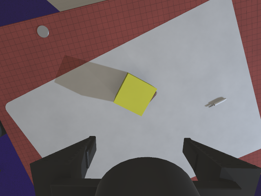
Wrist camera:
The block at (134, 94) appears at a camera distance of 24.9 cm.
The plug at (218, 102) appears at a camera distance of 32.0 cm.
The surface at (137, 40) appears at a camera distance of 28.5 cm.
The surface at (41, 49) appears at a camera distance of 28.2 cm.
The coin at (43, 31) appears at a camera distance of 27.2 cm.
